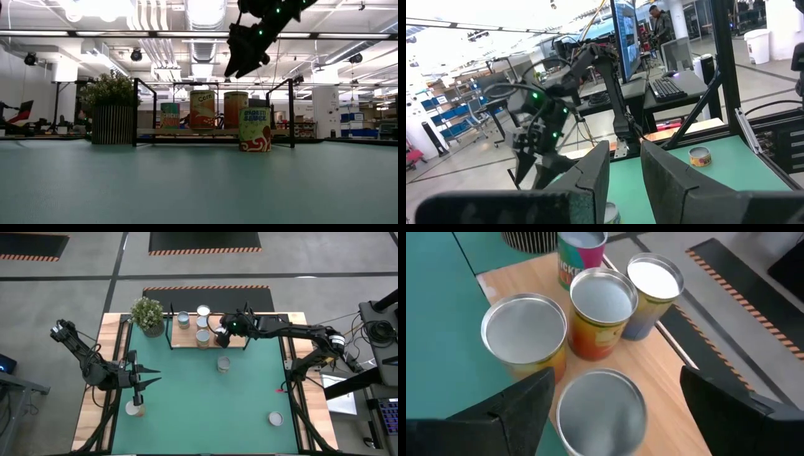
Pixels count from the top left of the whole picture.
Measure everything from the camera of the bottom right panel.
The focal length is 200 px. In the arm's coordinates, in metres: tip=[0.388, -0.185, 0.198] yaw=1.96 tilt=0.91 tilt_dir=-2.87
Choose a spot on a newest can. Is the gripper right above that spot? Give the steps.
Newest can: pixel (601, 412)
Spot straight below the gripper: (608, 401)
Offset right in the image ~ -0.005 m
Offset up in the image ~ -0.009 m
Image right, in the arm's axes = (cos(yaw), sin(yaw)) = (cos(1.96), sin(1.96)) = (-0.379, 0.925)
Image up, in the arm's axes = (-sin(yaw), cos(yaw)) = (-0.925, -0.379)
Move = offset right * image right + offset up * image up = -0.005 * (-0.379, 0.925) + (-0.009) * (-0.925, -0.379) = (0.010, -0.001) m
Target = tip + move = (0.388, -0.185) + (0.010, -0.001) = (0.398, -0.186) m
Length of the move = sqrt(0.010**2 + (-0.001)**2) = 0.010 m
Lined up (within 0.02 m)? 0.010 < 0.02, so yes
